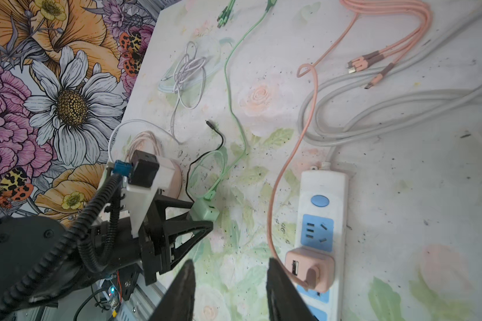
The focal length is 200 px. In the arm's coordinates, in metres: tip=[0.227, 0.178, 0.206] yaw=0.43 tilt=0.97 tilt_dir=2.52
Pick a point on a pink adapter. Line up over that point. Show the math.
Pink adapter: at (310, 267)
Spot straight below the gripper: (314, 245)
Offset right in the image ≈ 0.008 m (measured in the arm's xy plane; from this camera angle, the point appears left of the landing spot)
Offset up in the image ≈ -0.015 m
Image right, in the arm's axes = (cos(yaw), sin(yaw)) = (cos(0.43), sin(0.43)) = (0.909, 0.417)
Image up, in the arm's axes = (-sin(yaw), cos(yaw)) = (-0.417, 0.909)
Move = offset right · image right + offset up · image up = 0.008 · (0.909, 0.417) + (-0.015) · (-0.417, 0.909) = (0.014, -0.010) m
Goal = tip + move = (0.227, 0.178) + (0.014, -0.010) = (0.241, 0.168) m
Distance to move = √(0.014² + (-0.010)²) = 0.017 m
Lined up before moving (within 0.02 m)? 0.017 < 0.02, so yes
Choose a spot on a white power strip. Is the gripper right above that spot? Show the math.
White power strip: at (322, 185)
Spot straight below the gripper: (314, 245)
Offset right in the image ≈ 0.019 m
Offset up in the image ≈ 0.063 m
Image right, in the arm's axes = (cos(yaw), sin(yaw)) = (cos(0.43), sin(0.43)) = (0.909, 0.417)
Image up, in the arm's axes = (-sin(yaw), cos(yaw)) = (-0.417, 0.909)
Move = offset right · image right + offset up · image up = 0.019 · (0.909, 0.417) + 0.063 · (-0.417, 0.909) = (-0.009, 0.065) m
Goal = tip + move = (0.227, 0.178) + (-0.009, 0.065) = (0.218, 0.243) m
Distance to move = √((-0.009)² + 0.065²) = 0.066 m
Lined up (within 0.02 m)? 0.066 ≥ 0.02, so no
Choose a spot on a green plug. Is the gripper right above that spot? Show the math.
Green plug: at (204, 210)
Spot straight below the gripper: (314, 245)
Offset right in the image ≈ -0.141 m
Offset up in the image ≈ 0.041 m
Image right, in the arm's axes = (cos(yaw), sin(yaw)) = (cos(0.43), sin(0.43)) = (0.909, 0.417)
Image up, in the arm's axes = (-sin(yaw), cos(yaw)) = (-0.417, 0.909)
Move = offset right · image right + offset up · image up = -0.141 · (0.909, 0.417) + 0.041 · (-0.417, 0.909) = (-0.145, -0.022) m
Goal = tip + move = (0.227, 0.178) + (-0.145, -0.022) = (0.082, 0.156) m
Distance to move = √((-0.145)² + (-0.022)²) = 0.147 m
Lined up (within 0.02 m)? 0.147 ≥ 0.02, so no
